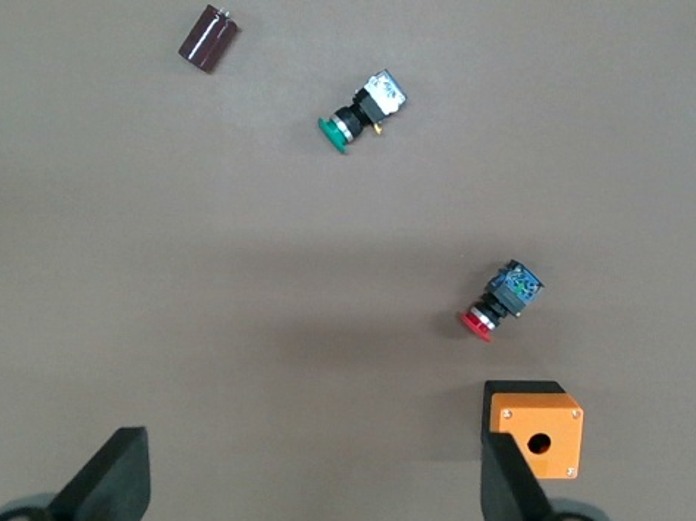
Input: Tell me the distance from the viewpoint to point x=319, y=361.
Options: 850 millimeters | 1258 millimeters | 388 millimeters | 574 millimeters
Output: 574 millimeters
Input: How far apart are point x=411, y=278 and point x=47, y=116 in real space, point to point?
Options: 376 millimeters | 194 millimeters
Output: 376 millimeters
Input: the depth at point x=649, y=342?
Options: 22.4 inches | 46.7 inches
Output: 22.4 inches
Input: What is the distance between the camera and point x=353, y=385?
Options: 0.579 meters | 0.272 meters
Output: 0.579 meters
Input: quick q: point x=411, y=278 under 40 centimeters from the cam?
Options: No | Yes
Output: No
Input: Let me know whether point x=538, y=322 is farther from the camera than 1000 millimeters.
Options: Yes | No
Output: No
